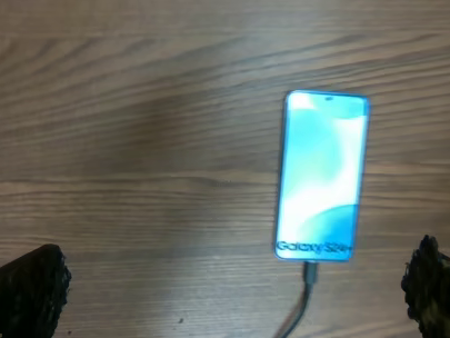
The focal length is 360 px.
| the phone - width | 7.6 centimeters. |
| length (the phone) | 15.8 centimeters. |
